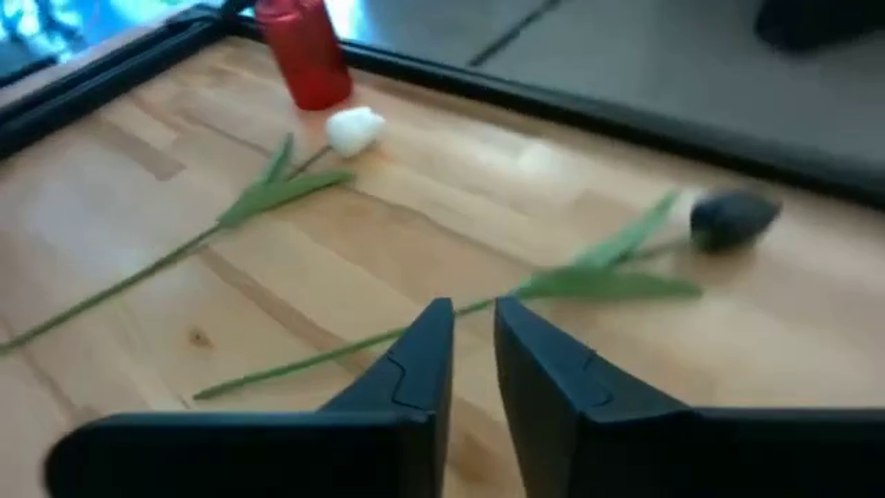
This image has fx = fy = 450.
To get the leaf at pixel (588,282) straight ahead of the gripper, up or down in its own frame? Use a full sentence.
In the end effector's frame, the vertical direction toward the leaf at pixel (588,282) is down.
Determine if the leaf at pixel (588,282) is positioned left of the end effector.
Nope.
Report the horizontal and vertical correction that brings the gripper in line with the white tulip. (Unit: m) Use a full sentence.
Depth aside, aligning with the white tulip needs a move of 0.076 meters to the left and 0.020 meters up.
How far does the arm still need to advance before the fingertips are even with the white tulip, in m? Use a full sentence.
The white tulip lies ahead of the gripper tips, along the gripper axis, by 0.258 meters.
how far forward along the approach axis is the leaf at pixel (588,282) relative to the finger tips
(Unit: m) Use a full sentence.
The leaf at pixel (588,282) lies ahead of the gripper tips, along the gripper axis, by 0.120 meters.
